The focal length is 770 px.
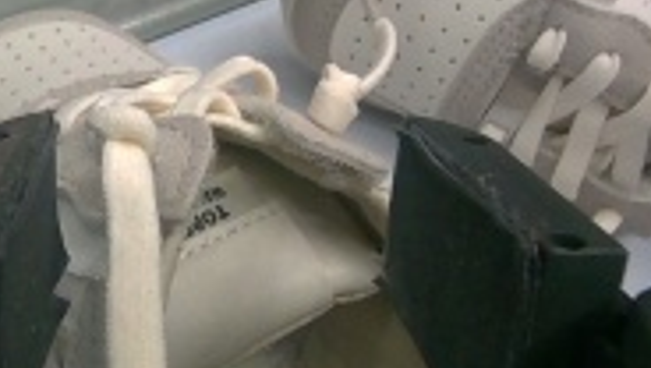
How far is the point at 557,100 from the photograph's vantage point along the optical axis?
0.21 m

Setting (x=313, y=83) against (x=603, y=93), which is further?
(x=313, y=83)

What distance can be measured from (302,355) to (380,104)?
0.09 m

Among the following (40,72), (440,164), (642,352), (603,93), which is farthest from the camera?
(603,93)

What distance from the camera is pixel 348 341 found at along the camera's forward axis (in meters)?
0.15

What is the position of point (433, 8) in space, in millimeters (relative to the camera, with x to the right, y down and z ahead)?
(26, -45, 205)

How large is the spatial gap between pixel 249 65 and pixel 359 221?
0.03 meters

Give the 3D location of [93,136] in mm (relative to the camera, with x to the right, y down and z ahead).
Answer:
(-31, -6, 98)

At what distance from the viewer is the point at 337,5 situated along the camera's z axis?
0.21m

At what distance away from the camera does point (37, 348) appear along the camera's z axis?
0.08 metres

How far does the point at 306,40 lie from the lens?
221 millimetres

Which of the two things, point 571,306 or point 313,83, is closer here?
point 571,306

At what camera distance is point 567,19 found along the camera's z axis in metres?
0.20

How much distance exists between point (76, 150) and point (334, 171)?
4.4 centimetres

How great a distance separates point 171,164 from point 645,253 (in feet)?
0.60

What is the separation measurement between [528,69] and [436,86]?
0.02m

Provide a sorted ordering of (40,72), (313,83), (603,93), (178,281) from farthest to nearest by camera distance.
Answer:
1. (313,83)
2. (603,93)
3. (40,72)
4. (178,281)

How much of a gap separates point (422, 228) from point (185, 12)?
171 mm

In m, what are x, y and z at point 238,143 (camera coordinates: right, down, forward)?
(-0.016, -0.007, 0.139)

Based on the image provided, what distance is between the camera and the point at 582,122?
0.681 ft

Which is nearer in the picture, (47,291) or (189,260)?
(47,291)

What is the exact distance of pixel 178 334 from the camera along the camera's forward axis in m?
0.13

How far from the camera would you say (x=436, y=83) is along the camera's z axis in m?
0.21
